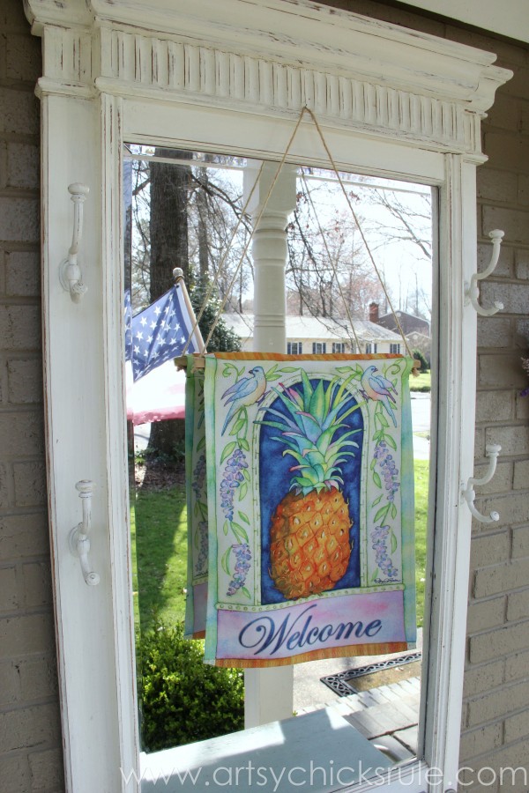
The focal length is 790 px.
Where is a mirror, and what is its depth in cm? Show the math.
Pixel: (317, 320)
Endpoints: (242, 725), (256, 166)
Size in the image = sqrt((256 - 242)**2 + (725 - 166)**2) = 559 px
Real size ~ 81.1 cm
Distance = focal length * real size / size in the image = 790 * 81.1 / 559 = 114.6 cm
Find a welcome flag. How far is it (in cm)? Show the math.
Pixel: (308, 508)
Endpoints: (305, 659), (308, 355)
Size in the image = sqrt((308 - 305)**2 + (659 - 355)**2) = 304 px
Real size ~ 43.7 cm
Distance = focal length * real size / size in the image = 790 * 43.7 / 304 = 113.6 cm
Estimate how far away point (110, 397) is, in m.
1.03
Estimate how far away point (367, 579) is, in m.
1.18
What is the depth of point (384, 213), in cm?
120.4
